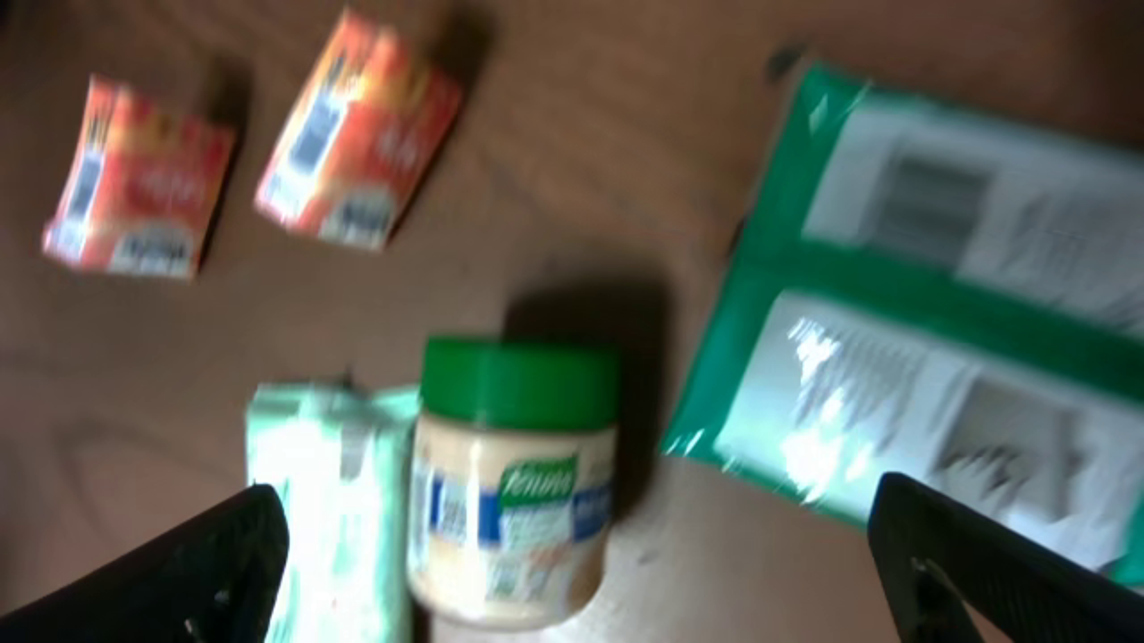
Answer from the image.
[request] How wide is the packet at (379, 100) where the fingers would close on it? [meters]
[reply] Around 0.052 meters.
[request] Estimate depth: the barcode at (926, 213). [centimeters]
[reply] Around 18.0 centimeters.
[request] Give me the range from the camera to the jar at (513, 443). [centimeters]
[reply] Around 16.7 centimeters.
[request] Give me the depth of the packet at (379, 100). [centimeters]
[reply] Around 20.1 centimeters.
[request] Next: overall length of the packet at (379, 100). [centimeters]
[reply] Around 7.6 centimeters.
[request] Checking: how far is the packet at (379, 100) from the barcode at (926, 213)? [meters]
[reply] Around 0.184 meters.
